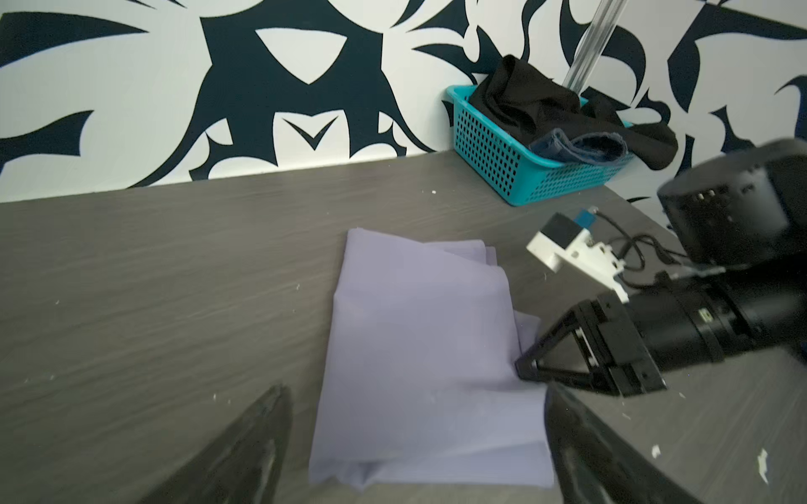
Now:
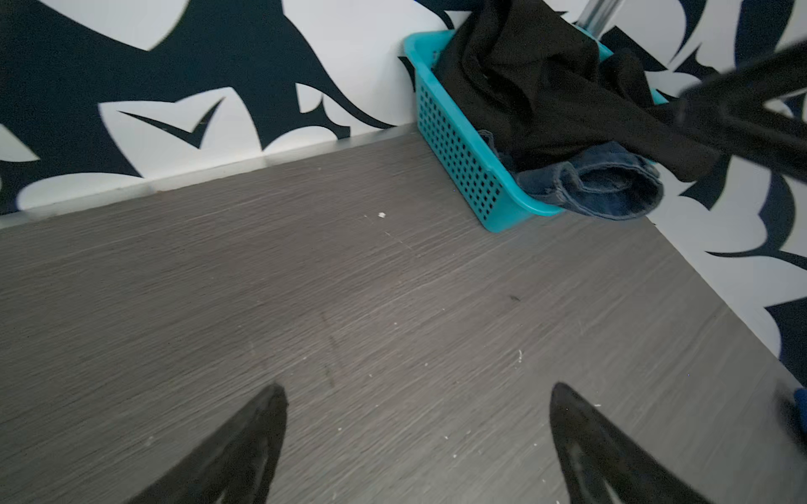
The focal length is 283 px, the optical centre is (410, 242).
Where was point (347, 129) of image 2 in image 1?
[404, 149]
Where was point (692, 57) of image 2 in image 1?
[645, 97]
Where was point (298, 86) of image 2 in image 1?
[380, 113]
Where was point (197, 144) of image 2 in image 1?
[314, 146]
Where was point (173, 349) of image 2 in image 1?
[307, 244]
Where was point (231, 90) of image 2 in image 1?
[342, 111]
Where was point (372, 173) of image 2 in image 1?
[424, 171]
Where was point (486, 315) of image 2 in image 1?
[516, 251]
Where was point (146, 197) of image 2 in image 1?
[280, 174]
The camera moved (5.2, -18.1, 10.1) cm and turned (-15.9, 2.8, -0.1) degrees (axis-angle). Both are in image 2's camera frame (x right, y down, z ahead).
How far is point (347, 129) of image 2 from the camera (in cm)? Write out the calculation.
In image 1: (404, 149)
Lens distortion: small
Corrected for the turn = (404, 149) rotated by (15.9, -2.8, 0.1) degrees = (388, 50)
Shift in y = 50 - 129 = -79 px
Pixels from centre = 50 - 242 = -192 px
Depth = (focal length * move down - pixels from centre * move ahead) / shift = (283 * (-18.1) - (-192) * 10.1) / (-79) = (-5122.3 - (-1939.2)) / (-79) = -3183.1 / (-79) = 40.3 cm
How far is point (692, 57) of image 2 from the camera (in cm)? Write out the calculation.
In image 1: (645, 97)
Lens distortion: small, but non-square pixels can throw off triangulation
Depth by eye ~ 40.3 cm
